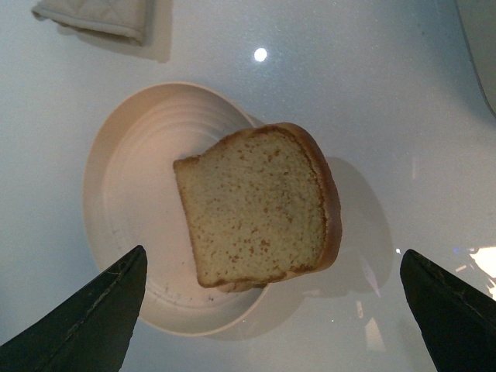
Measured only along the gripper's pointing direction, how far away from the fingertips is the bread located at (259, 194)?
0.11 m

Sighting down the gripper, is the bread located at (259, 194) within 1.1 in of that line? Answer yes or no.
no

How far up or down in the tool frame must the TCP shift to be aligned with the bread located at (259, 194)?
down: 0.04 m

